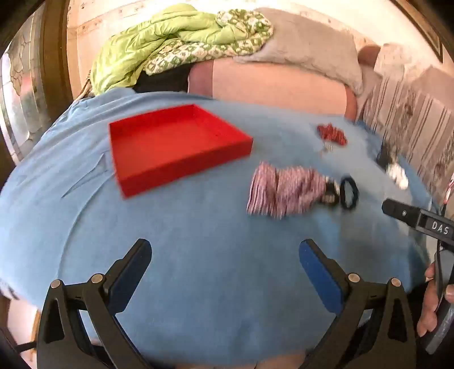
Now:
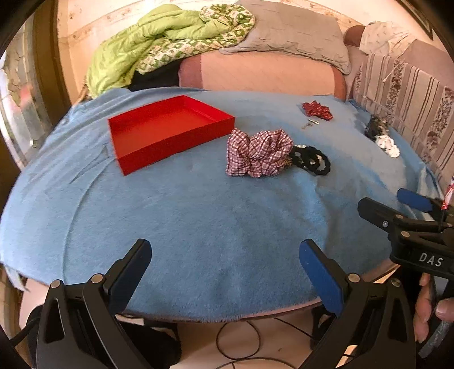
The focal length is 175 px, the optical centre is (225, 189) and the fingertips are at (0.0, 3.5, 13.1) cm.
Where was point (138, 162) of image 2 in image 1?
[142, 184]
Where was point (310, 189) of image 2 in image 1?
[330, 231]
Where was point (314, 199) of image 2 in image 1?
[334, 242]
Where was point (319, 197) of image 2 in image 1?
[338, 241]
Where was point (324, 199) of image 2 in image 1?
[342, 242]
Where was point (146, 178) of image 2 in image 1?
[151, 207]
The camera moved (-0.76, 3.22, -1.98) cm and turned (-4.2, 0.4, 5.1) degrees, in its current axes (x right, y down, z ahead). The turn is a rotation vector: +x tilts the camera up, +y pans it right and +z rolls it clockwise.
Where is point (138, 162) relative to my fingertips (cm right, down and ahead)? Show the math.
Match in image 1: (142, 184)
Lens distortion: too large to triangulate
Depth by eye ≈ 25.8 cm
Right of the camera ≈ -14.2 cm
Down from the camera ≈ -4.4 cm
From the fingertips = (right, down, depth) - fingertips = (-14.2, -4.4, 25.8) - (0.0, 3.5, 13.1) = (-14.2, -7.9, 12.7) cm
If I closed now, would that point be between the fingertips? no
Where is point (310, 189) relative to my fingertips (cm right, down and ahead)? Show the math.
Match in image 1: (330, 231)
Lens distortion: too large to triangulate
Depth by eye ≈ 22.4 cm
Right of the camera ≈ 11.9 cm
Down from the camera ≈ 0.0 cm
From the fingertips = (right, down, depth) - fingertips = (11.9, 0.0, 22.4) - (0.0, 3.5, 13.1) = (11.9, -3.5, 9.3) cm
If I closed now, would that point be between the fingertips? no
